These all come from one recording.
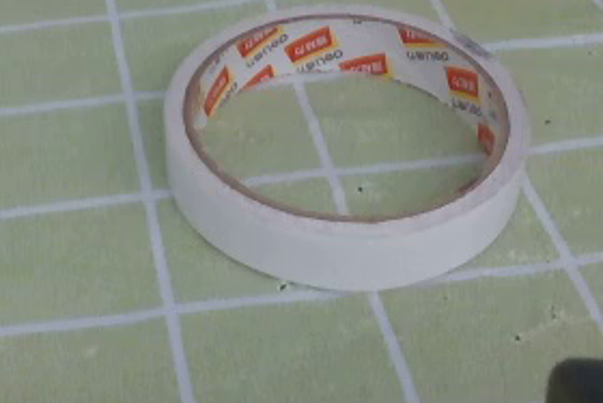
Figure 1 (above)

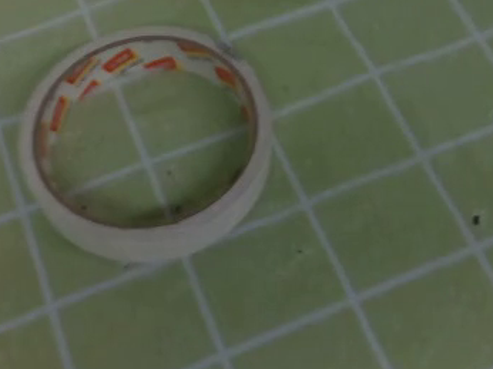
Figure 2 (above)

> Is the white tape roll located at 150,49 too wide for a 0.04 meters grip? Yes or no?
yes
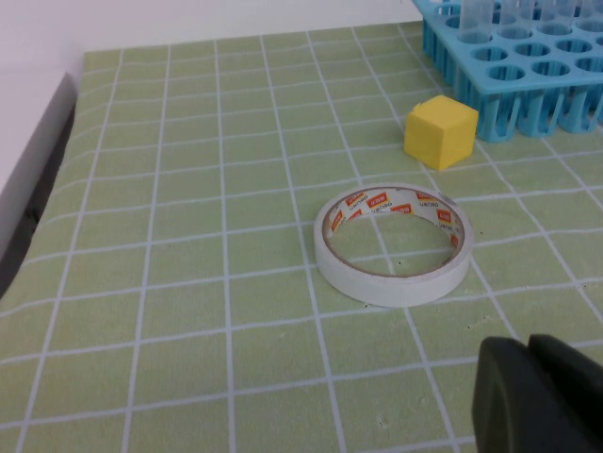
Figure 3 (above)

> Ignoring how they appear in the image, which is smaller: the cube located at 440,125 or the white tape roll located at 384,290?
cube
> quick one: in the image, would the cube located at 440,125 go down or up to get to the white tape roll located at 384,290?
down
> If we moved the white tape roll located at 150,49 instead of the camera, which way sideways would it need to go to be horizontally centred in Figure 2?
right
